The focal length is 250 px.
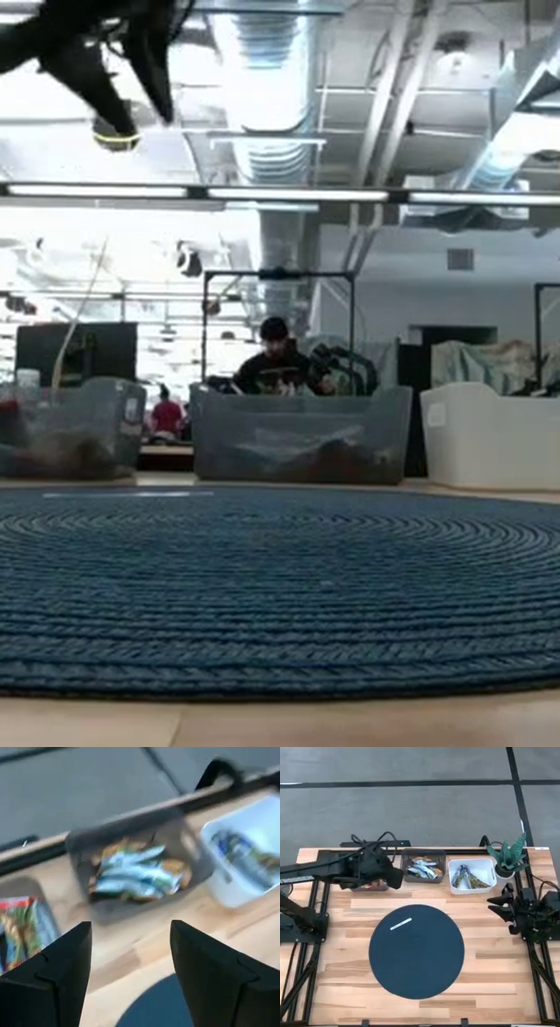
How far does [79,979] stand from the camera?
80 mm

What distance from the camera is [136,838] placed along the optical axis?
0.46 meters

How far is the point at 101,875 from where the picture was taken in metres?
0.41

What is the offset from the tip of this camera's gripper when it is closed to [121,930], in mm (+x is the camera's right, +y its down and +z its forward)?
(-27, 48, 286)

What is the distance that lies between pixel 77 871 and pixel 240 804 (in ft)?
1.25

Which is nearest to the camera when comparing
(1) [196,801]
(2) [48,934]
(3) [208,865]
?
(2) [48,934]

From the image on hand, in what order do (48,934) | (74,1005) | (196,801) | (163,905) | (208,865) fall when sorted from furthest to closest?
(196,801) → (163,905) → (208,865) → (48,934) → (74,1005)

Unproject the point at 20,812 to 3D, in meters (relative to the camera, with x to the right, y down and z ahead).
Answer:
(-0.719, -0.449, 1.443)

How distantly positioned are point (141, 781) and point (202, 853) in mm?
1471

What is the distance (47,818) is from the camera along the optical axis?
57.43 inches

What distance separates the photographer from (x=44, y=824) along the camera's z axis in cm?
143.7

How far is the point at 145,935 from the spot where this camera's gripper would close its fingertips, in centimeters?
29.6

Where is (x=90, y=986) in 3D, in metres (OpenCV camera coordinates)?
(-0.071, 0.142, 0.350)

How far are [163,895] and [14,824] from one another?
1.31m

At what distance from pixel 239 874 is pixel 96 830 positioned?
270 millimetres

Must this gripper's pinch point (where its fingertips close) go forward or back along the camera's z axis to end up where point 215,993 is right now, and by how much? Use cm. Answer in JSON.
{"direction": "back", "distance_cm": 3.7}

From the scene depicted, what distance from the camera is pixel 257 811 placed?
47.8cm

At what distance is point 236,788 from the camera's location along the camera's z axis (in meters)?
0.56

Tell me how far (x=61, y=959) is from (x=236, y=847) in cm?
44.5

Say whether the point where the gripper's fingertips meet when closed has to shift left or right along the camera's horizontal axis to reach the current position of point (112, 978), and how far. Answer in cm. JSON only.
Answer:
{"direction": "left", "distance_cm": 3.7}

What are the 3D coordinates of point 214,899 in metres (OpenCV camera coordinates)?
(0.126, 0.022, 0.453)

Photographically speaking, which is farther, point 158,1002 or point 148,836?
point 148,836

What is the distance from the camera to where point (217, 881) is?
0.43 m

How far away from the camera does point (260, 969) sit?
0.07 m

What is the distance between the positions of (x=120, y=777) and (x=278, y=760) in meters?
1.15

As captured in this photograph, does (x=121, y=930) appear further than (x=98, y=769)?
No

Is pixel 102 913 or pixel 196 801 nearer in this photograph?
pixel 102 913
